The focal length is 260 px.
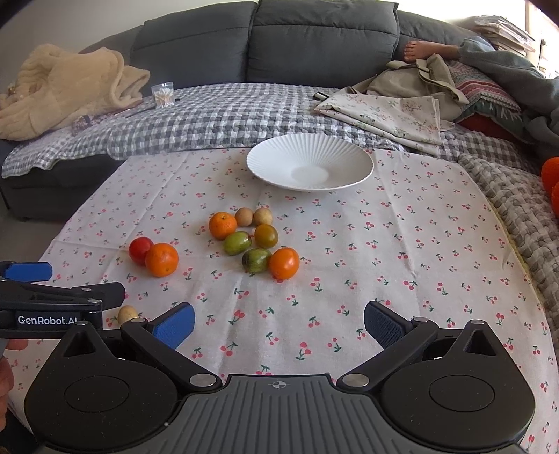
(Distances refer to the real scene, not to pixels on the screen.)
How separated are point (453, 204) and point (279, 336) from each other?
14.53 inches

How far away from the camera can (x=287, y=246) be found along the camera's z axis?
1.110 feet

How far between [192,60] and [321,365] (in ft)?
3.880

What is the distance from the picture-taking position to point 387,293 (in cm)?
27.5

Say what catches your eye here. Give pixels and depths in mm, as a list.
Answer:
- larger orange [162, 259]: 287 mm
- red tomato [140, 250]: 306 mm
- orange tomato [284, 263]: 288 mm
- white ribbed plate [309, 162]: 484 mm

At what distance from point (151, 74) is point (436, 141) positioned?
1166 millimetres

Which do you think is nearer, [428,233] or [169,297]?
[169,297]

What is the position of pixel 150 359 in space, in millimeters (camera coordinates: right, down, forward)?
(-39, 35, 65)

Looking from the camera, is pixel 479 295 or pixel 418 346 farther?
pixel 479 295

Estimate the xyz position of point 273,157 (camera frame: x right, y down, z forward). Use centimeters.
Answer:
(-1.2, -15.7, 46.9)

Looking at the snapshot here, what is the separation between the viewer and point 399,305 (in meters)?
0.263

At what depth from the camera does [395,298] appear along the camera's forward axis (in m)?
0.269

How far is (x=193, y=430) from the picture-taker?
40mm

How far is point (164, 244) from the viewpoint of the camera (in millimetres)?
299

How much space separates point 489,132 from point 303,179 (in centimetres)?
62.0

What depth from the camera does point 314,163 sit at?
482 mm

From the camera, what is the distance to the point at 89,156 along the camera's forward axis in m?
0.601

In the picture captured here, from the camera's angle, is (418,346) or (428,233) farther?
(428,233)
